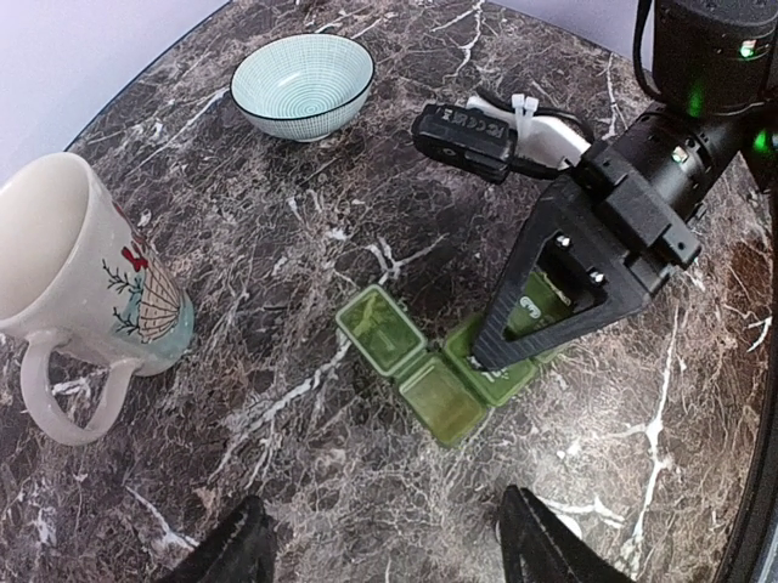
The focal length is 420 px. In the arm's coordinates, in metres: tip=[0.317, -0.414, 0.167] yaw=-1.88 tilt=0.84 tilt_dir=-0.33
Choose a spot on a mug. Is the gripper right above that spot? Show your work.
Mug: pixel (88, 292)
Going straight down, the gripper lands at: (382, 487)
Error right in the image: about -0.128 m
Error up in the image: about 0.075 m
Image right, in the arm's axes = (cos(yaw), sin(yaw)) = (cos(-1.88), sin(-1.88)) = (-0.304, -0.953)
Image up, in the arm's axes = (-sin(yaw), cos(yaw)) = (0.953, -0.304)
Move = error right * image right + error up * image up = -0.128 * (-0.304, -0.953) + 0.075 * (0.953, -0.304) = (0.110, 0.099) m
New position = tip + move = (0.317, -0.414) + (0.110, 0.099) = (0.427, -0.315) m
Length of the move = sqrt(0.110^2 + 0.099^2) = 0.148 m
Lined up (within 0.02 m)? 0.148 >= 0.02, so no
